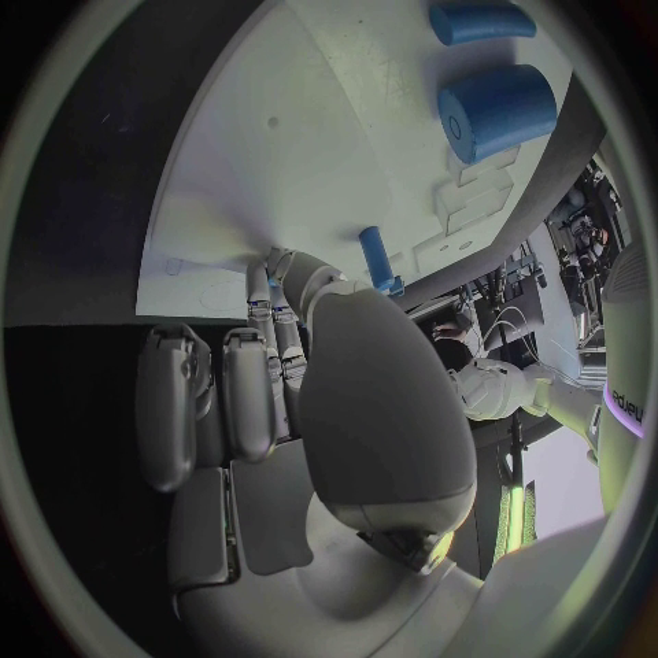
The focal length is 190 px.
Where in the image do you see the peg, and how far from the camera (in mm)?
[377, 257], 126 mm

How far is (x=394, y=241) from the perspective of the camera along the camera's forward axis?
0.607ft

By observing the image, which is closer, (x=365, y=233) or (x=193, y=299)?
(x=365, y=233)

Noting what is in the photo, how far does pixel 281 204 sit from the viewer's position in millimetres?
94

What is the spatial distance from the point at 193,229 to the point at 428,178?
0.523 ft

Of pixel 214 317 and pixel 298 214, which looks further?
pixel 214 317

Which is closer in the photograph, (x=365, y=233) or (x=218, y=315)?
(x=365, y=233)

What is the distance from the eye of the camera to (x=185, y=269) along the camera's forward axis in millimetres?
125

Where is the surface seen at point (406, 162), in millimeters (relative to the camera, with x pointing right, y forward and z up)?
(53, 94, 86)

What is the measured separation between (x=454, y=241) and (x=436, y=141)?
157 millimetres

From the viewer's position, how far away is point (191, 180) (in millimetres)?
60

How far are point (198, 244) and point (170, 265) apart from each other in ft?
0.168

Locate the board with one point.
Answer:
[315,166]

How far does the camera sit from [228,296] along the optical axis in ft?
0.616

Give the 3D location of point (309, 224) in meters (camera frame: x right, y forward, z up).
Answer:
(-0.010, 0.115, 0.055)

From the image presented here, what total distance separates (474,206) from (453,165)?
1.82 inches

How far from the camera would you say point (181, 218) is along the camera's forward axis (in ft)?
0.238

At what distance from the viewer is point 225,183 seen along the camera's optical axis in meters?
0.069

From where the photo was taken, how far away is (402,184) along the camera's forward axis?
11.2 centimetres
